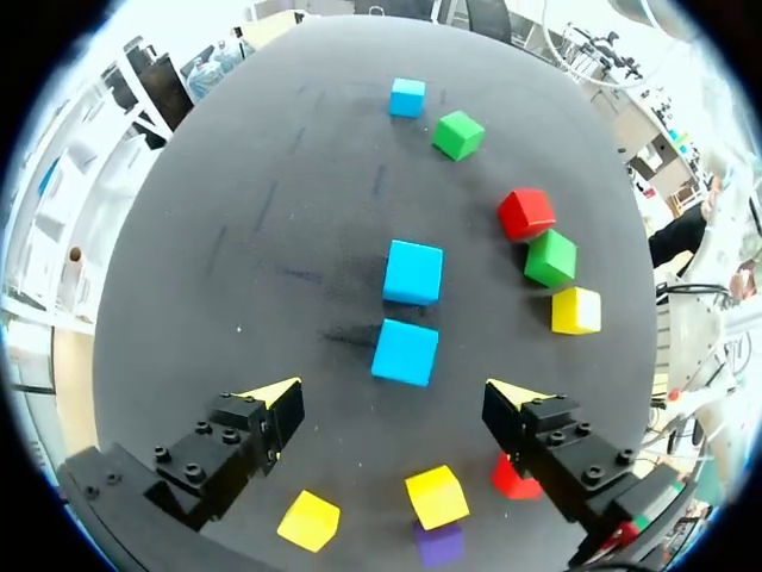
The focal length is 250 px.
Which of the green cube near (458, 136) or the blue cube near (406, 350) leaves more empty space between itself and the top of the image?
A) the green cube
B) the blue cube
B

If the camera may only move in a straight line, which of the yellow cube near (435, 491) or the green cube near (458, 136) is the shorter trip to bump?
A) the yellow cube
B) the green cube
A

If the yellow cube near (435, 491) were put where the green cube near (458, 136) is and the green cube near (458, 136) where the yellow cube near (435, 491) is, would the green cube near (458, 136) be moving away from the camera?
A) yes
B) no
B

